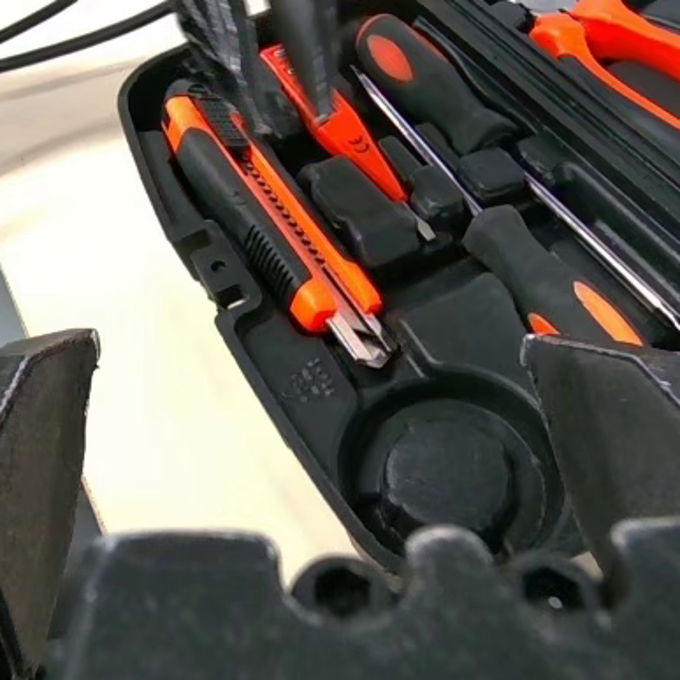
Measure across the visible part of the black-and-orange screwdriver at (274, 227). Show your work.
Physical span ≈ 2.6 cm
Endpoints: (244, 252), (303, 204)
Span in the image = √((303 − 244)² + (252 − 204)²) = 76 px
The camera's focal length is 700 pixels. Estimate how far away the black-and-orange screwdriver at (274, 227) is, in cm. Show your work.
Distance = focal length × physical span / span in the image = 700 × 2.6 / 76 = 23.9 cm
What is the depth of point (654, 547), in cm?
5.3
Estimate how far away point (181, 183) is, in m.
0.259
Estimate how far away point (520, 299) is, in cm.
21.3
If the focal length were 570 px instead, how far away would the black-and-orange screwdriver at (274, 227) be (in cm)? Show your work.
Distance = focal length × physical span / span in the image = 570 × 2.6 / 76 = 19.5 cm
